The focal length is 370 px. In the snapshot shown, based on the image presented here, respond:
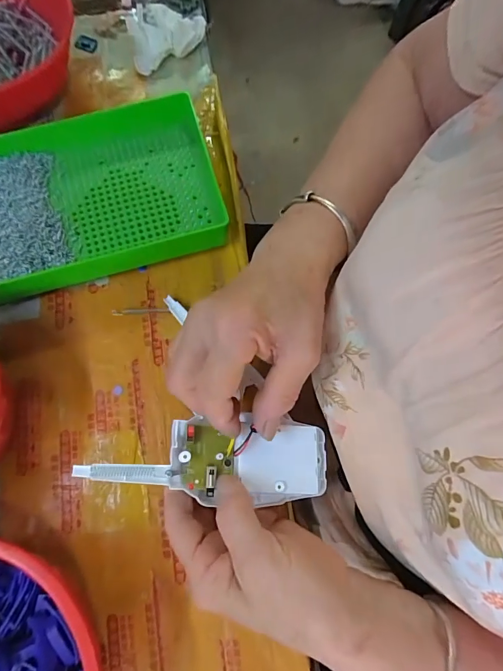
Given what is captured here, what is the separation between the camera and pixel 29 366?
0.311m

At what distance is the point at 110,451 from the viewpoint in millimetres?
291

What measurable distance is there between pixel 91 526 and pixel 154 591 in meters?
0.070

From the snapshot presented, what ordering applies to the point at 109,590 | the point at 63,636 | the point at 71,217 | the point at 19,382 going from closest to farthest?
the point at 63,636 → the point at 109,590 → the point at 19,382 → the point at 71,217

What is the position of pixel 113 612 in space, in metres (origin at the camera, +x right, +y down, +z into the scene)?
(-0.104, 0.209, 0.257)

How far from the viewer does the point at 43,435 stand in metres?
0.294

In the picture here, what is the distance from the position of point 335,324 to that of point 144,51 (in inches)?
14.13

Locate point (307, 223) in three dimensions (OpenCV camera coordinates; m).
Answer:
(0.037, -0.073, 0.262)

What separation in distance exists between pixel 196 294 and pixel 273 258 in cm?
11.4

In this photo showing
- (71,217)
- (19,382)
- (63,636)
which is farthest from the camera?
(71,217)

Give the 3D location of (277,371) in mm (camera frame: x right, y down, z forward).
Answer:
(15, 23, 229)

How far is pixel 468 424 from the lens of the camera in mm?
175

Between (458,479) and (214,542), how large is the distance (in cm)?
13.8

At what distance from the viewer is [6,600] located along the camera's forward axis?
22.5 centimetres

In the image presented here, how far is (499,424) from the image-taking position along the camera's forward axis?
16.5cm

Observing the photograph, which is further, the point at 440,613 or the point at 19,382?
the point at 19,382

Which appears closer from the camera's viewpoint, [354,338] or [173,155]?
[354,338]

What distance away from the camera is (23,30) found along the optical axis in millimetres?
385

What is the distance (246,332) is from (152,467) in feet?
0.352

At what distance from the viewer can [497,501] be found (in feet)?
0.531

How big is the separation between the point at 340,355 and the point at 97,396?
7.91 inches

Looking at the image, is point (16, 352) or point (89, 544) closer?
point (89, 544)

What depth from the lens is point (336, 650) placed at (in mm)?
181
